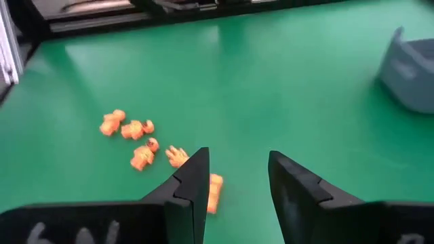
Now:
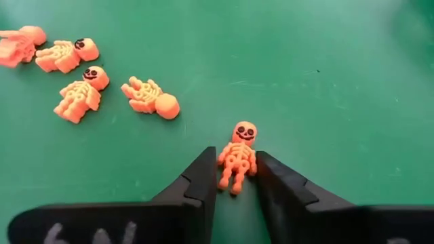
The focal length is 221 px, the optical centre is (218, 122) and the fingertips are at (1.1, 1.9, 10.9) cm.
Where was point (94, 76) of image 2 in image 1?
[151, 144]
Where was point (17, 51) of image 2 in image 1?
[112, 127]
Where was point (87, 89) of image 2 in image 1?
[147, 151]
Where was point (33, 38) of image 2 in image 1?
[119, 118]
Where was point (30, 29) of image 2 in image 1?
[118, 112]
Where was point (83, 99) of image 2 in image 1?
[144, 157]
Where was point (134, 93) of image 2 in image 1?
[172, 156]
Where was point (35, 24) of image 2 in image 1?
[121, 109]
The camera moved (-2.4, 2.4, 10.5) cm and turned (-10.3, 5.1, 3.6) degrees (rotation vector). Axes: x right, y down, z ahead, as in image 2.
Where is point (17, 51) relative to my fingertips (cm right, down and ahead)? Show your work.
In image 1: (112, 127)
Lens distortion: small
Corrected for the turn = (112, 127) rotated by (10.3, -5.1, -3.6) degrees = (85, 94)
Parallax in x = 85 - 17 = 68 px
Pixels from centre = 85 - 218 = -133 px
Depth = (focal length * move right - pixels from centre * move ahead) / parallax = (221 * (-2.4) - (-133) * 10.5) / 68 = (-530.4 - (-1396.5)) / 68 = 866.1 / 68 = 12.7 cm
Right of the camera ~ -11.7 cm
Down from the camera ~ -4.2 cm
Offset = (right, down, depth) - fingertips = (-11.7, -4.2, 12.7) - (1.1, 1.9, 10.9) = (-12.8, -6.1, 1.8) cm
Between the fingers? no
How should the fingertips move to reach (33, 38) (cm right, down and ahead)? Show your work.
In image 1: (119, 118)
Lens distortion: small
Corrected for the turn = (119, 118) rotated by (10.3, -5.1, -3.6) degrees = (91, 84)
Parallax in x = 91 - 33 = 58 px
Pixels from centre = 91 - 218 = -127 px
Depth = (focal length * move right - pixels from centre * move ahead) / parallax = (221 * (-2.4) - (-127) * 10.5) / 58 = (-530.4 - (-1333.5)) / 58 = 803.1 / 58 = 13.8 cm
Right of the camera ~ -11.7 cm
Down from the camera ~ -5.3 cm
Offset = (right, down, depth) - fingertips = (-11.7, -5.3, 13.8) - (1.1, 1.9, 10.9) = (-12.8, -7.2, 2.9) cm
Between the fingers? no
